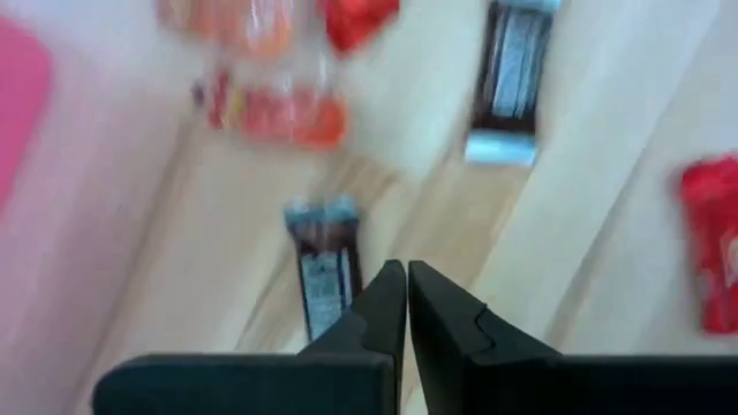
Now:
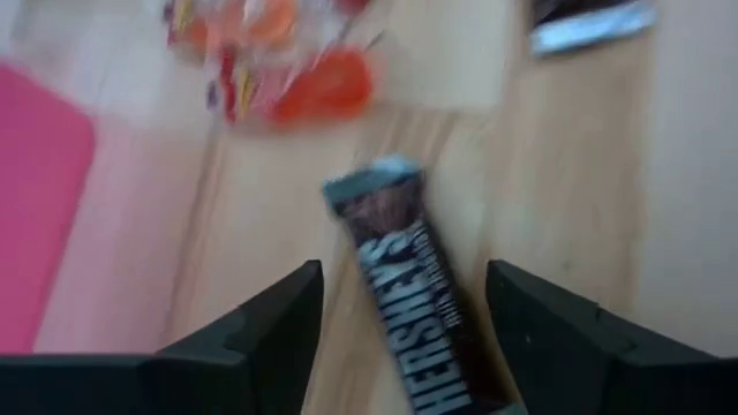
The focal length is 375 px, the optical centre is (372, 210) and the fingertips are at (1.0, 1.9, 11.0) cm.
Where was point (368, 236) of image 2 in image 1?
[308, 250]
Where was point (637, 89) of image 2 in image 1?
[511, 202]
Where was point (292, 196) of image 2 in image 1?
[253, 203]
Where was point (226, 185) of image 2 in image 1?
[198, 177]
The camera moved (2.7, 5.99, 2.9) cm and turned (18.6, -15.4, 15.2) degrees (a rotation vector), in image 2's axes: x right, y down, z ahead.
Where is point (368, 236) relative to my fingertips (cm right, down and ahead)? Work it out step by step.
Same point in image 1: (308, 250)
Lens distortion: small
Without the rotation = (308, 250) rotated by (-18.6, 15.4, -15.2) degrees = (439, 384)
Shift in y = 384 - 236 = 148 px
Pixels from centre = 384 - 210 = 174 px
Depth = (focal length · move down - pixels from centre · move ahead) / shift = (375 · 5.99 - 174 · 2.9) / 148 = (2246.25 - 504.6) / 148 = 1741.65 / 148 = 11.8 cm
Right of the camera = (x - centre x) · depth / focal length = (368 - 372) · 11.8 / 375 = -0.1 cm
Down from the camera = (y - centre y) · depth / focal length = (236 - 210) · 11.8 / 375 = 0.8 cm
Offset = (right, down, depth) - fingertips = (-0.1, 0.8, 11.8) - (1.0, 1.9, 11.0) = (-1.1, -1.1, 0.8) cm
Between the fingers? maybe
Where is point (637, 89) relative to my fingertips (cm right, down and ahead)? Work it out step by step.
Same point in image 1: (511, 202)
Lens distortion: small
Without the rotation = (511, 202) rotated by (-18.6, 15.4, -15.2) degrees = (658, 275)
Shift in y = 275 - 89 = 186 px
Pixels from centre = 275 - 210 = 65 px
Depth = (focal length · move down - pixels from centre · move ahead) / shift = (375 · 5.99 - 65 · 2.9) / 186 = (2246.25 - 188.5) / 186 = 2057.75 / 186 = 11.1 cm
Right of the camera ≈ 8.0 cm
Down from the camera ≈ -3.7 cm
Offset = (right, down, depth) - fingertips = (8.0, -3.7, 11.1) - (1.0, 1.9, 11.0) = (7.0, -5.6, 0.1) cm
Between the fingers? no
